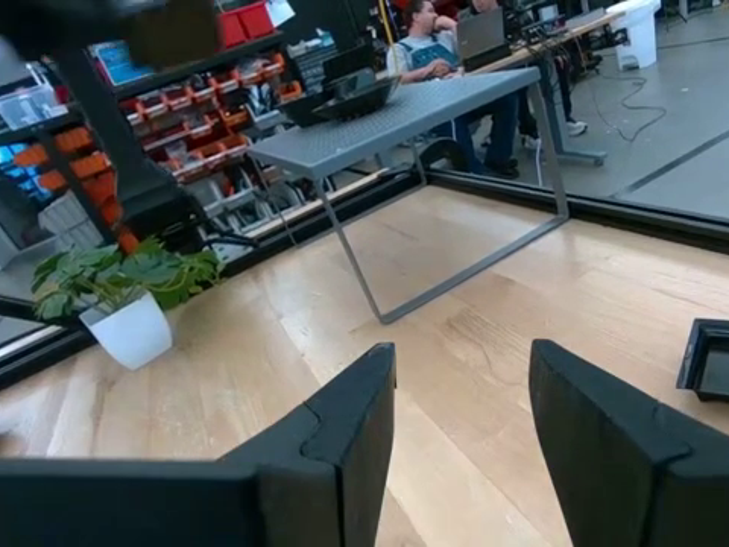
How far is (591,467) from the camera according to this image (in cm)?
7.2

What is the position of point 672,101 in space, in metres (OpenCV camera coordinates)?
(2.043, -1.148, 3.075)

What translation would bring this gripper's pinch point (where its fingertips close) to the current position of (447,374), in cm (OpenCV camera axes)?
(3.9, 5.3, 24.0)

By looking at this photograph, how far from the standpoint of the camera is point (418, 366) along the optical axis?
0.37 m

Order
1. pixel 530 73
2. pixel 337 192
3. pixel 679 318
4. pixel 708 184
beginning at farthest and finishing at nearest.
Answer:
pixel 708 184 → pixel 337 192 → pixel 530 73 → pixel 679 318

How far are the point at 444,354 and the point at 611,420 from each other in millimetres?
308

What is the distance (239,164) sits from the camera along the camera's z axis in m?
2.15

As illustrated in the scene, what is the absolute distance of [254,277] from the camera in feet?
2.22

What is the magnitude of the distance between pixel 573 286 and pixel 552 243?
0.08m

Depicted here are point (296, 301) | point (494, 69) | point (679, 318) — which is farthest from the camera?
point (494, 69)

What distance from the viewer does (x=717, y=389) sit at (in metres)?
0.24

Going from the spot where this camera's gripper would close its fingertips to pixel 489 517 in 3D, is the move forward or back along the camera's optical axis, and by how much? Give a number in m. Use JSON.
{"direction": "forward", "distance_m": 0.132}

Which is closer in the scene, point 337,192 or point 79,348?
point 79,348

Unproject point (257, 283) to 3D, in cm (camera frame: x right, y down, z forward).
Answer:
(-13.6, 1.3, 64.9)

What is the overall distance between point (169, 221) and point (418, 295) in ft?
1.22

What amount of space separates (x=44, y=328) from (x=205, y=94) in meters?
1.51

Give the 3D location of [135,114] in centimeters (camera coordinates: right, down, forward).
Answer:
(-87.5, -61.2, 197.8)

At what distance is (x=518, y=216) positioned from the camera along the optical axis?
1.761ft

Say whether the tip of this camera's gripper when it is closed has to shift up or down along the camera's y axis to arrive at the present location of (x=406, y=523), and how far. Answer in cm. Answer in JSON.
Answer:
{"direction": "down", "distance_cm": 11.3}

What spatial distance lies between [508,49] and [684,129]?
1160mm

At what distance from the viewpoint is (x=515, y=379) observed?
31.8 centimetres

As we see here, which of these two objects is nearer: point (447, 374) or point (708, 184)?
point (447, 374)

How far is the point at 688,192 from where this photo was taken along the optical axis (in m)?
1.99

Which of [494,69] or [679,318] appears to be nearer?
[679,318]

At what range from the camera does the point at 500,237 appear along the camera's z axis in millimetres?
504

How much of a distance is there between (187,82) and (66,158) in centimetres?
74.2

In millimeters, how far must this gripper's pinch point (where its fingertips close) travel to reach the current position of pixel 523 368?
237
